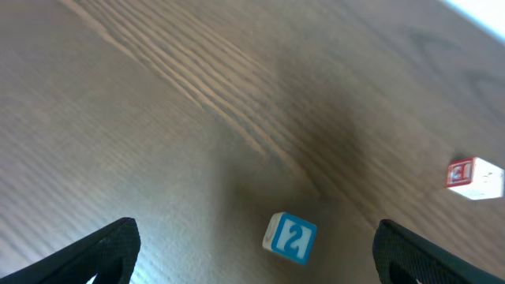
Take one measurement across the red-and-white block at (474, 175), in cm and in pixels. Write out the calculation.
Actual size ≈ 4.4 cm
Opposite edges: (473, 199), (476, 157)
Apparent size = √((476 − 473)² + (199 − 157)²) = 42 px
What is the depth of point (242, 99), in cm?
25.2
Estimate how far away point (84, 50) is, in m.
0.24
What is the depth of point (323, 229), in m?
0.23
